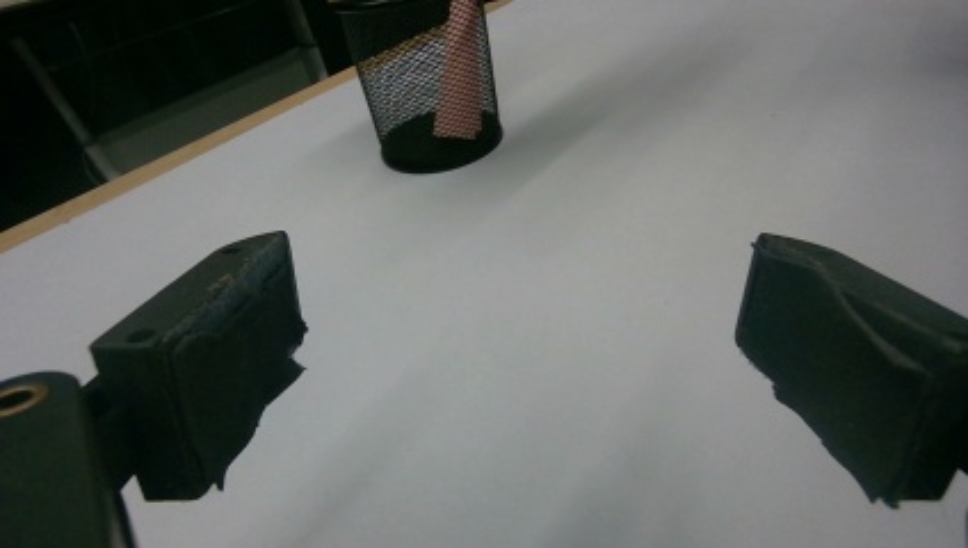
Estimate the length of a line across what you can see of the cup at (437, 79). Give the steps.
Real span ≈ 7.7 cm
Edge pixels: (364, 89), (493, 72)
Span in the image = √((493 − 364)² + (89 − 72)²) = 130 px
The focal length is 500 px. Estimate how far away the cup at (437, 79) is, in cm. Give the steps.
Depth = focal length × real span ÷ span in the image = 500 × 7.7 ÷ 130 = 29.6 cm
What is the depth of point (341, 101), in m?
0.443
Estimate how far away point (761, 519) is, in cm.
13.1
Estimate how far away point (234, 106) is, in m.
1.684
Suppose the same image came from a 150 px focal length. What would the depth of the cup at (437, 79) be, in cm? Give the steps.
Depth = focal length × real span ÷ span in the image = 150 × 7.7 ÷ 130 = 8.9 cm
